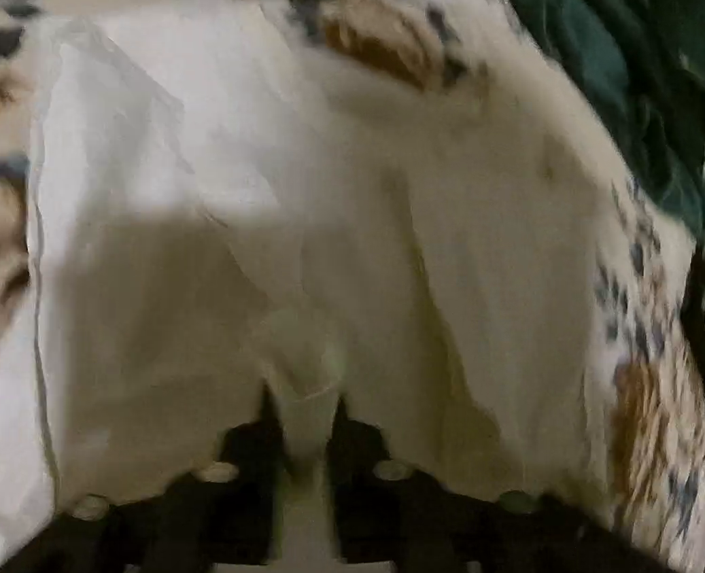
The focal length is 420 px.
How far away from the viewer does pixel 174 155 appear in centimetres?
17.0

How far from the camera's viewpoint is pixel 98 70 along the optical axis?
0.524 ft

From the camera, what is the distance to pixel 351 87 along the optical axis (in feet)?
0.75

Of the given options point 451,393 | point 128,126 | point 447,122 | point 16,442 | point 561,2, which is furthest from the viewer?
point 561,2

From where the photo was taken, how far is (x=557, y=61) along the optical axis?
37.1 cm

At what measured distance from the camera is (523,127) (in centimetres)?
29.6

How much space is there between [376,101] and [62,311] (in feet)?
0.66

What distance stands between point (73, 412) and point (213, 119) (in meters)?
0.15

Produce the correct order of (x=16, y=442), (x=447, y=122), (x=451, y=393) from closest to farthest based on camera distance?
1. (x=16, y=442)
2. (x=451, y=393)
3. (x=447, y=122)

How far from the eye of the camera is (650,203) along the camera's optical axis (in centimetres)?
40.8

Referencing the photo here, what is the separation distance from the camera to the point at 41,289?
0.13m

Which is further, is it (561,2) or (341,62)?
(561,2)

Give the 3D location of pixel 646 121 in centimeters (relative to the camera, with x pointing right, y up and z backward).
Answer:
(35.5, 19.0, -38.1)

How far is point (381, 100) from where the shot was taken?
0.24m

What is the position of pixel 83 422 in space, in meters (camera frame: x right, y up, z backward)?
(-0.096, -0.050, -0.124)

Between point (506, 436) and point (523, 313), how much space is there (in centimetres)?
7.4

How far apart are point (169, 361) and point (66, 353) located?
4.0 cm

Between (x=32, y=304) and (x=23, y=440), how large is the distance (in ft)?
0.17

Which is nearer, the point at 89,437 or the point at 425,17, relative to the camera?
the point at 89,437

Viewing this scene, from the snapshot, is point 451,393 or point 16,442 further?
point 451,393

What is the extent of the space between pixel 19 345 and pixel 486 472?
22.2 centimetres

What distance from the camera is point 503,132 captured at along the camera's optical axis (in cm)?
28.1

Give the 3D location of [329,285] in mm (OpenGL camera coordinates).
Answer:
(-10, 0, -187)
